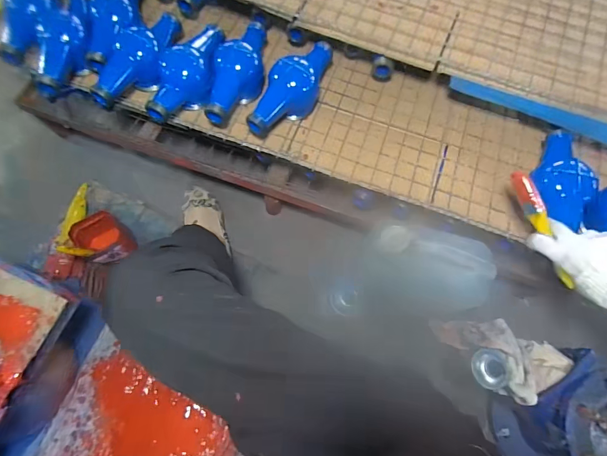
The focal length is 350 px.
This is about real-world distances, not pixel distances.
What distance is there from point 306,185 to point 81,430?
0.626 m

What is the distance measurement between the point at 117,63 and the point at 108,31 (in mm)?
65

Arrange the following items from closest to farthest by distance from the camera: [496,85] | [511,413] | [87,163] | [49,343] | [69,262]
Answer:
[49,343]
[496,85]
[511,413]
[69,262]
[87,163]

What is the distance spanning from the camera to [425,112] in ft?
2.243

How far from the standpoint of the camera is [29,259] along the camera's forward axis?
0.745 m

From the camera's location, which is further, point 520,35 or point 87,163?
point 87,163

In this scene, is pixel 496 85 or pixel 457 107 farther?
pixel 457 107

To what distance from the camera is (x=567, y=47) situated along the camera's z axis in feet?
1.992

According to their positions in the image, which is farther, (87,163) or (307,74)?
(87,163)

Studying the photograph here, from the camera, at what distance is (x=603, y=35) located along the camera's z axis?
611mm

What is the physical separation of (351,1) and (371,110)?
0.197 metres

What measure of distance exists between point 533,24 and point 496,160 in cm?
24.9

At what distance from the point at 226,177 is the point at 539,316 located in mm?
725

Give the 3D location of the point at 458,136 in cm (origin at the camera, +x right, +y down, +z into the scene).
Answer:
(29.6, -17.4, 66.5)

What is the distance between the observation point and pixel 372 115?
0.677 m

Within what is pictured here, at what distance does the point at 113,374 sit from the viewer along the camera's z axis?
2.198 feet

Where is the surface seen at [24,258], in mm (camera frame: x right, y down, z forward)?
(-591, 64, 738)

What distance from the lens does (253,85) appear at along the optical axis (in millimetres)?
642

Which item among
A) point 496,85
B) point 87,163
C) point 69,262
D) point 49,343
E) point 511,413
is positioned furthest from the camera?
point 87,163

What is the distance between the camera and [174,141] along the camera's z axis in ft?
2.723

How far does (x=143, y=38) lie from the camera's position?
617mm

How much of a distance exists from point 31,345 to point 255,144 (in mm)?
456

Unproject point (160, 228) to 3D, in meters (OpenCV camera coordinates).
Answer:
(-0.337, 0.000, 0.823)
